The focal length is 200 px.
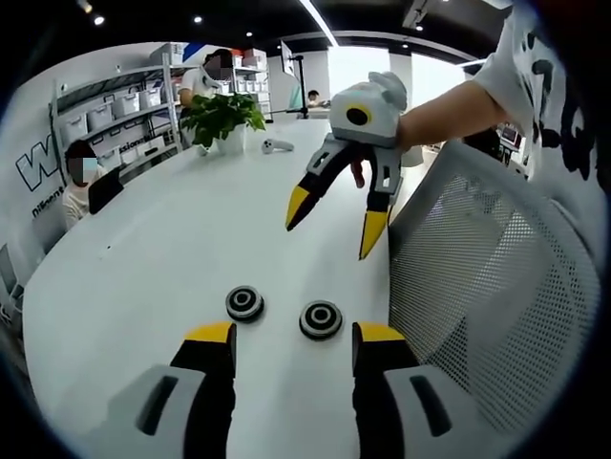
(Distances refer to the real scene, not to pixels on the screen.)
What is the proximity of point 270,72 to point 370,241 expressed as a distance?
5.359 m

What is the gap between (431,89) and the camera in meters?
3.172

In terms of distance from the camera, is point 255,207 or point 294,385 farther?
point 255,207

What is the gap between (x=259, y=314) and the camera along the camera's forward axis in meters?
0.210

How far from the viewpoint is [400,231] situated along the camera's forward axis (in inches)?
12.37

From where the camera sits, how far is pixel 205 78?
3.426ft

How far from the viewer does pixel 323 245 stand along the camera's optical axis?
30.5 cm

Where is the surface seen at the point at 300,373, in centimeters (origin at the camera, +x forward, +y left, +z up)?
(15.9, 0.3, -13.3)

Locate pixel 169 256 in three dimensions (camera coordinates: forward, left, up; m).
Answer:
(0.301, 0.239, -0.042)

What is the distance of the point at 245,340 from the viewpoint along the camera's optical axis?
0.618 feet

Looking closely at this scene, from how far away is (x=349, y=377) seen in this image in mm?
152

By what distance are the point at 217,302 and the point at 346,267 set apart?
0.579ft

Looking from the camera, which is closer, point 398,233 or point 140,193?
point 398,233

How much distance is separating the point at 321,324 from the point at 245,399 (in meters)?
0.109

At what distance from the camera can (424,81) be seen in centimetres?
312.8

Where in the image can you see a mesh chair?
(477, 288)

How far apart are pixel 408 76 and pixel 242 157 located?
5.059 meters

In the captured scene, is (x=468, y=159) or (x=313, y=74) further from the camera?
(x=313, y=74)
